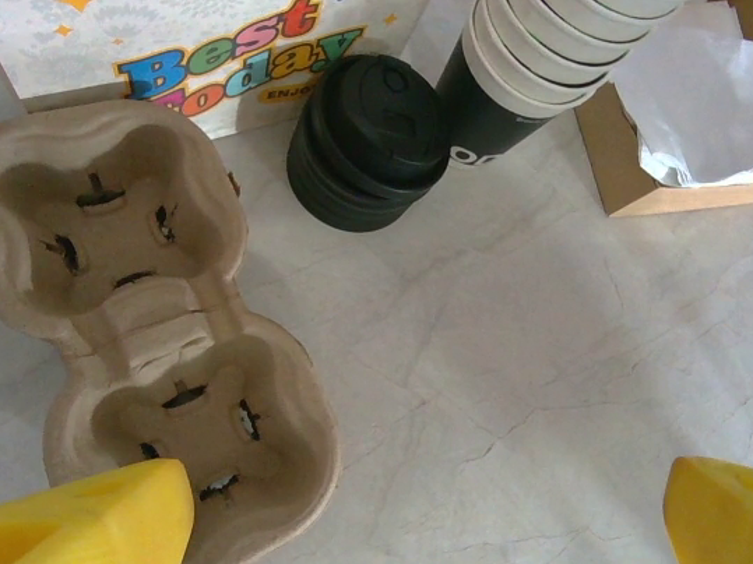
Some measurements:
**If the gripper was sweeping rightward in the camera view to line up with the brown moulded-pulp two-cup carrier and stopped now, which describes its error, overshot or stopped short?**
Overshot.

**Suppose the brown moulded-pulp two-cup carrier were carried across to the other side of the gripper. Would the gripper then be to the right of it, as the camera sees it?**
No.

